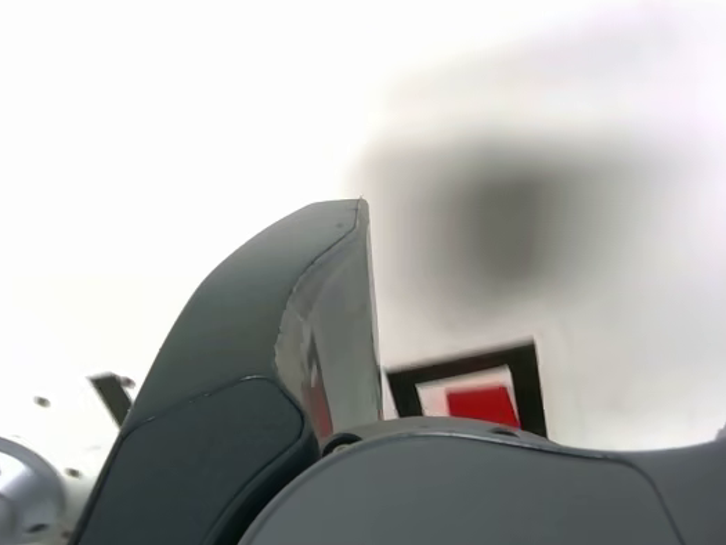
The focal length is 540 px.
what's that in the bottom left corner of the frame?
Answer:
A rounded silver-grey part with dark holes in it, only partly in view.
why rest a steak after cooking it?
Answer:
Resting lets the juices settle so less runs out when you cut it.
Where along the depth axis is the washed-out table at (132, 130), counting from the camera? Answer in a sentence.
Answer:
I'd estimate 28.2 cm.
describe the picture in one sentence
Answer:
A close-up of a dark grey gripper over a bright, washed-out white surface, with a red block inside a black outline partly hidden behind it and a blurry shadow above.
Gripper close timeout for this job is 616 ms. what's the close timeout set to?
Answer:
616 ms
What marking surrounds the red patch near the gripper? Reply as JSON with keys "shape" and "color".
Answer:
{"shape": "square outline", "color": "black"}
